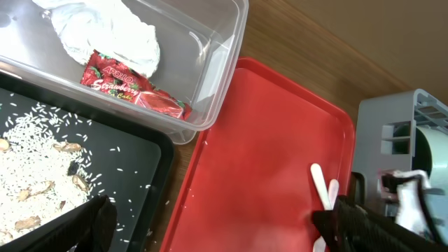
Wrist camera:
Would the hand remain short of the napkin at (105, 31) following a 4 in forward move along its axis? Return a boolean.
True
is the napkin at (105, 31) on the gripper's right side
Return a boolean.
False
